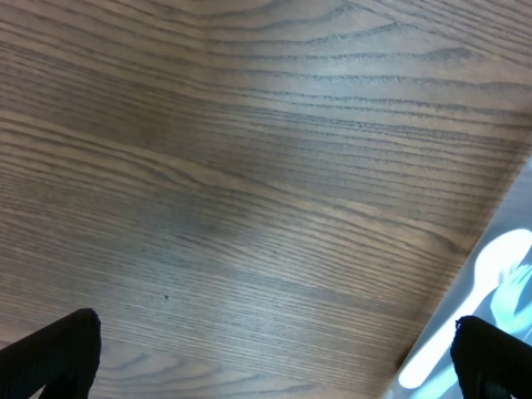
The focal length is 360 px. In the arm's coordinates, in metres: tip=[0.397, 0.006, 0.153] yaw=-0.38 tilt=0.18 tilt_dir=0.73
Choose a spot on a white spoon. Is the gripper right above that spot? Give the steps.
White spoon: pixel (501, 256)
Going straight down, the gripper lands at: (259, 182)
Gap right in the picture ≈ 0.181 m
Gap up in the picture ≈ -0.057 m
Picture right, in the arm's axes = (cos(yaw), sin(yaw)) = (cos(-0.38), sin(-0.38)) = (0.929, -0.371)
Picture up, in the arm's axes = (-sin(yaw), cos(yaw)) = (0.371, 0.929)
Move = gap right × picture right + gap up × picture up = 0.181 × (0.929, -0.371) + (-0.057) × (0.371, 0.929) = (0.147, -0.120) m
New position = tip + move = (0.397, 0.006) + (0.147, -0.120) = (0.544, -0.114) m
Distance to move = √(0.147² + (-0.120)²) = 0.190 m
Lined up (within 0.02 m)? 0.190 ≥ 0.02, so no
